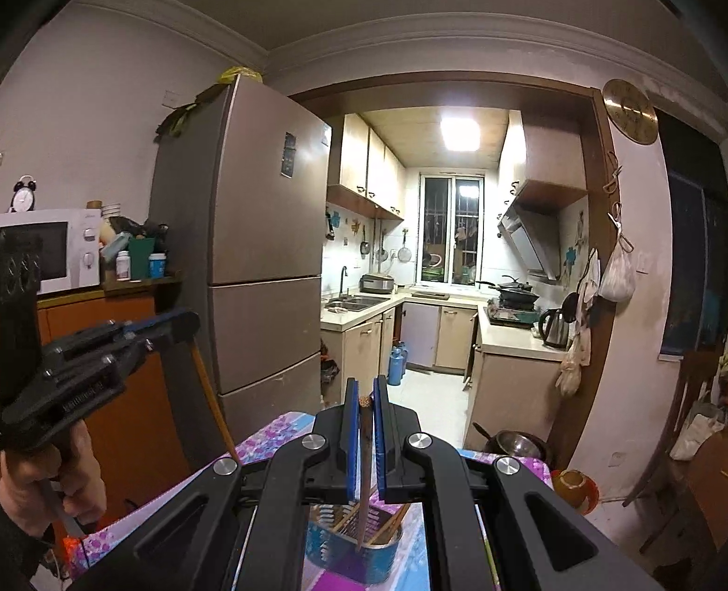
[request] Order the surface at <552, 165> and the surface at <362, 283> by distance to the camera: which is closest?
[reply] surface at <552, 165>
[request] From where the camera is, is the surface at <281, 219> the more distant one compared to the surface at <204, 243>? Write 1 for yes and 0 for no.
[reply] 1
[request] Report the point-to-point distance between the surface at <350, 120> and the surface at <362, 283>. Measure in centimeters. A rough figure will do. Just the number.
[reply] 179
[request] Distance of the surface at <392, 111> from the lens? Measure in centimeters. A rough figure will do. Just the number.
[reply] 189
